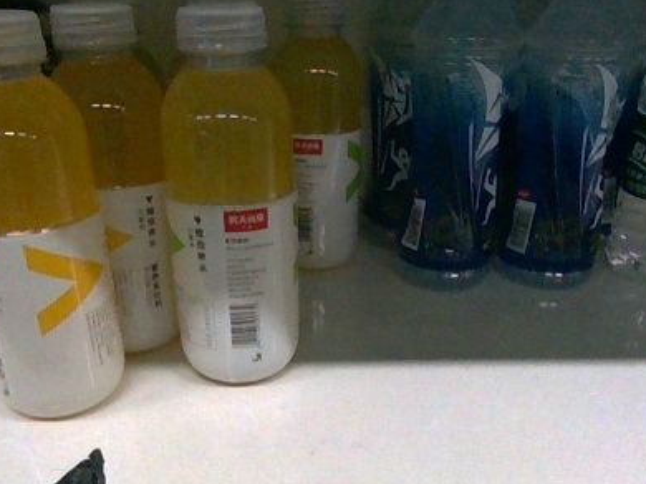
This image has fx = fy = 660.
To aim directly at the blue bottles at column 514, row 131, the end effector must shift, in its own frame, down.
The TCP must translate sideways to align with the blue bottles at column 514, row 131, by 0.119 metres right.
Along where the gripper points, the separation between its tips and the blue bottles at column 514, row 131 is 0.368 metres.
